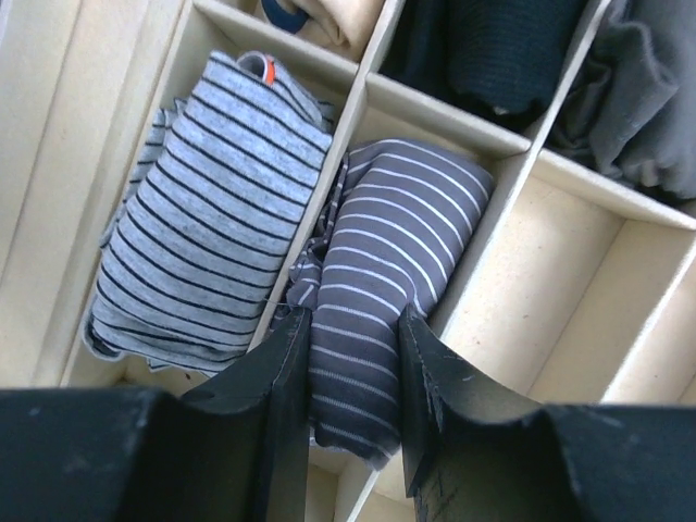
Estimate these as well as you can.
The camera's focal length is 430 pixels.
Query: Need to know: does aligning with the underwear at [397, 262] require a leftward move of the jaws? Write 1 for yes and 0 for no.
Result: 0
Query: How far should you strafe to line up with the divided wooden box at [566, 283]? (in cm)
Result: right: 8.7 centimetres
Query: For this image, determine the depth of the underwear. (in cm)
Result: 13.1 centimetres
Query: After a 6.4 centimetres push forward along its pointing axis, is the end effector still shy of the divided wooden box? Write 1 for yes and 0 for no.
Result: 0
